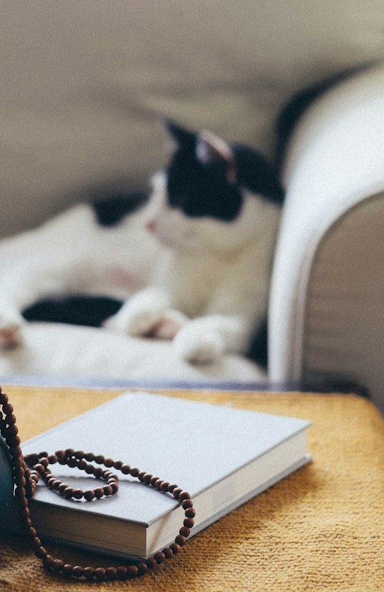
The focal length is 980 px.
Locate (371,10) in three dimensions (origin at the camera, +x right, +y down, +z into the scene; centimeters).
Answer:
(25, -40, 136)

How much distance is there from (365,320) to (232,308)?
0.91ft

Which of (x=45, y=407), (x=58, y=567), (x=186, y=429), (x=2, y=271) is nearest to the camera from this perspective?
(x=58, y=567)

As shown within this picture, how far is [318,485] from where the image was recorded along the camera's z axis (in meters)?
0.68

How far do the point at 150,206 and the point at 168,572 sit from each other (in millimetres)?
769

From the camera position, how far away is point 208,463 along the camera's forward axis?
2.04 ft

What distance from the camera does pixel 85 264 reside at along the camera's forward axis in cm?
124

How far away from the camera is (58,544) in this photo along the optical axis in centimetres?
57

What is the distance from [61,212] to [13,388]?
53cm

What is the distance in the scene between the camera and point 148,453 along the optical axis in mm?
633

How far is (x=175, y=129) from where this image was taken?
123cm

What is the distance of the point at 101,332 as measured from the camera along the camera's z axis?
106 centimetres

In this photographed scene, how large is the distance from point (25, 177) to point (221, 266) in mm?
302

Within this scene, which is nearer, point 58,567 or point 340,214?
point 58,567

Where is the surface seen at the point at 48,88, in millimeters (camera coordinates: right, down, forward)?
(-200, -288, 1334)

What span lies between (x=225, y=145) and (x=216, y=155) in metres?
0.03

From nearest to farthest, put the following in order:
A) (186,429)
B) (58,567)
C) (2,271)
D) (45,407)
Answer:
1. (58,567)
2. (186,429)
3. (45,407)
4. (2,271)

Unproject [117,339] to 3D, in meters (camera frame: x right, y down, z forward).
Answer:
(-0.08, 0.05, 1.04)

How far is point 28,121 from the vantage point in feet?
4.39

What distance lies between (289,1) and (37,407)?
2.50 feet

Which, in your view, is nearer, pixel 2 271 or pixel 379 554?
pixel 379 554

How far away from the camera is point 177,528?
577 mm

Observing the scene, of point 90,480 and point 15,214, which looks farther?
point 15,214
